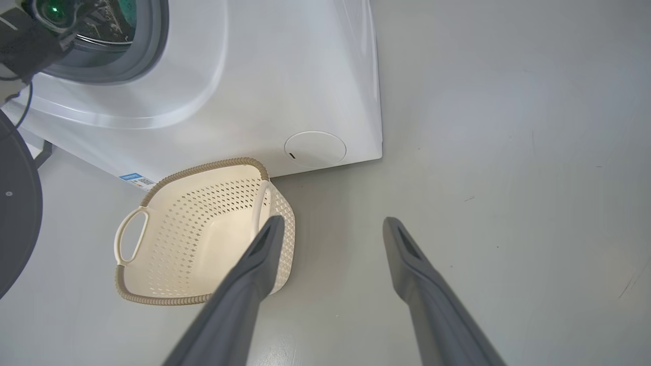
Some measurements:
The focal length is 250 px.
Q: If you stretched a string from the floor located at 508,153 straight to point 559,116, how long would it be in centimeters? Number only.
A: 10.4
Q: Which is closer to where the photo was taken from, point 54,152 or the floor located at 508,153?
A: floor located at 508,153
Q: Give me the difference in range between point 559,116 and point 499,292, the first being farther. Measure in centimeters. Number only.
A: 7.2
Q: What is the depth value of point 425,149 in centimeters? Number only.
A: 44.8
